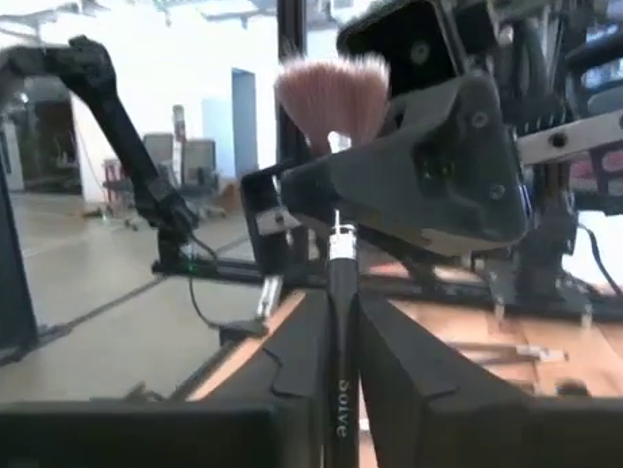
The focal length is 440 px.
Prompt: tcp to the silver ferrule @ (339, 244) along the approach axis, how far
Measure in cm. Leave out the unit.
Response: 0.7

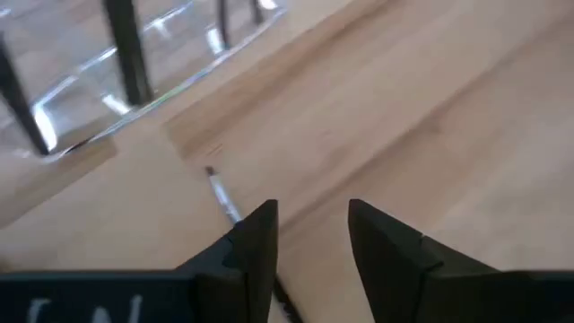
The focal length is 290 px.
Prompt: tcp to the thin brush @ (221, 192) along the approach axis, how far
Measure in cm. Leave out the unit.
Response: 4.9

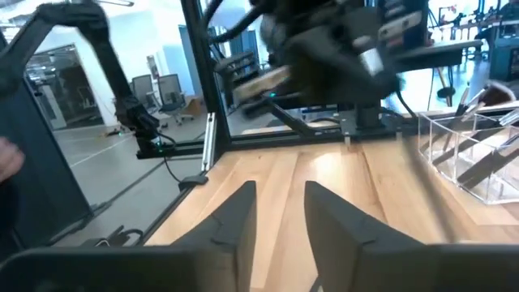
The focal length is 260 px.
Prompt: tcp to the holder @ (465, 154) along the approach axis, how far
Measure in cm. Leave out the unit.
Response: 23.9

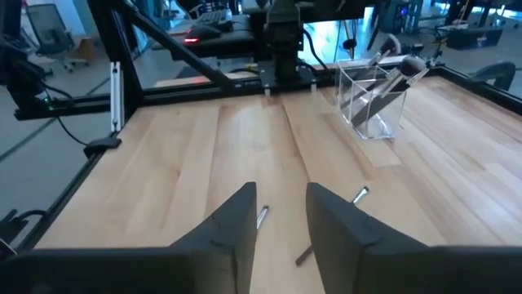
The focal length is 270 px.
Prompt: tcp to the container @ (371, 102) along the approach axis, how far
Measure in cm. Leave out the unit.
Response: 31.1

